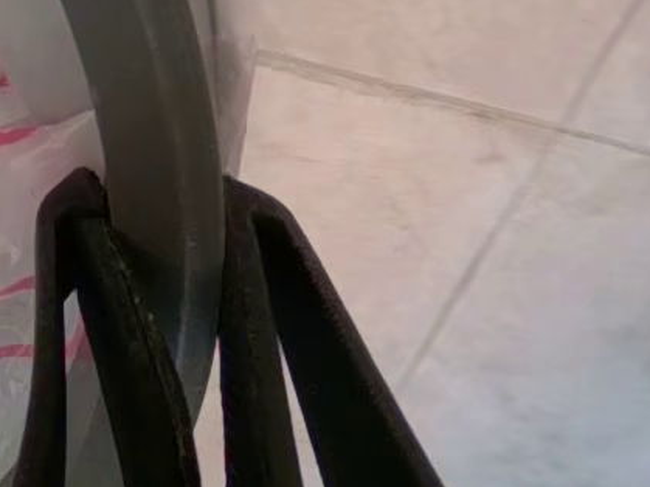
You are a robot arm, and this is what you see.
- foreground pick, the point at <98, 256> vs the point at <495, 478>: The point at <98, 256>
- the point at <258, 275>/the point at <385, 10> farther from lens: The point at <385, 10>
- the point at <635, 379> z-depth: 0.53 m
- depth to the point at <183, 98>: 0.11 m
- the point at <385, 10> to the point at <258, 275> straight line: 0.28 m
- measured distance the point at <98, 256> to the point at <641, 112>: 0.35 m
